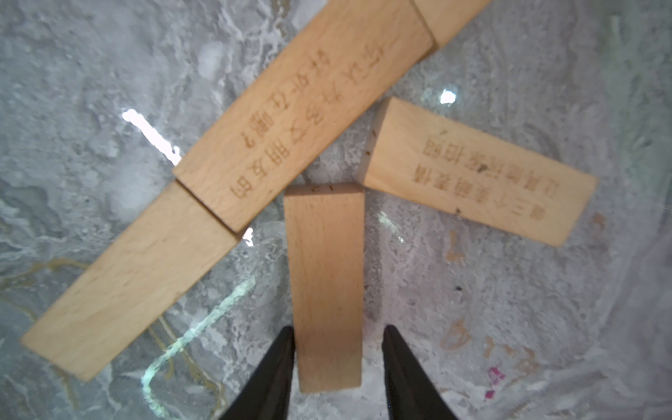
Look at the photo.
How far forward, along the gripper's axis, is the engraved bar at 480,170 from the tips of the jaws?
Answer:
Approx. 0.7 cm.
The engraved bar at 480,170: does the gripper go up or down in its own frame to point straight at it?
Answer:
Move the gripper up.
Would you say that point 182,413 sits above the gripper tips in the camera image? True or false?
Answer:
False.
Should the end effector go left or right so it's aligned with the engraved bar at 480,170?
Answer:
Pretty sure it's right.
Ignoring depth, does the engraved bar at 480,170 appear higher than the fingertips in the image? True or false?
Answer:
True.
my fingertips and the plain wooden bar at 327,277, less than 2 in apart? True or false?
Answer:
true
